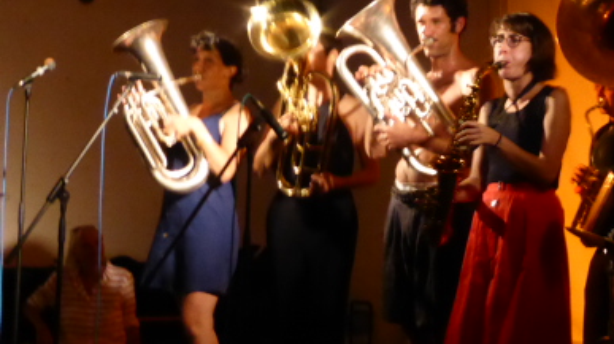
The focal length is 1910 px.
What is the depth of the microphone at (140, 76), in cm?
735.0
